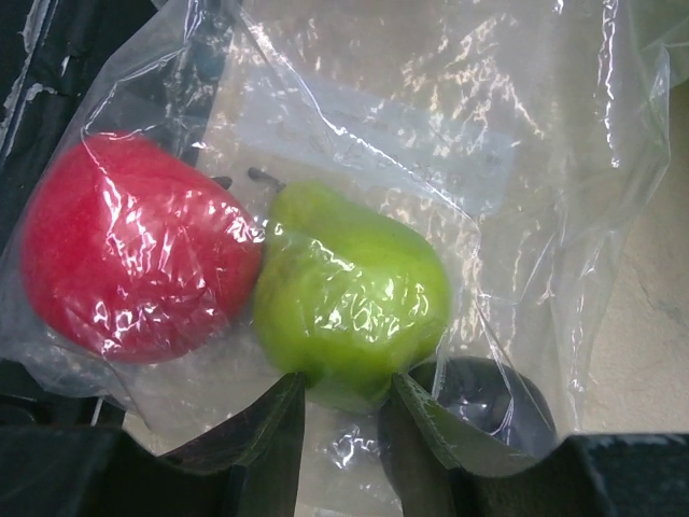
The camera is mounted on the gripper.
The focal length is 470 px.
I need the width of the red apple. Use a full sentence.
=> The red apple measures 6.9 centimeters across.
What's the depth of the red apple in this frame? Use a full sentence.
=> From the lens, the red apple is about 13.5 centimeters away.
How far is the green pear at [354, 288] located from the bag at [452, 123]? Use a full sentence.
=> The 3D distance between the green pear at [354, 288] and the bag at [452, 123] comes to 11.4 centimeters.
What's the z-distance of the bag from the camera? Use a full sentence.
=> From where the picture was taken, the bag is about 21.8 centimeters away.
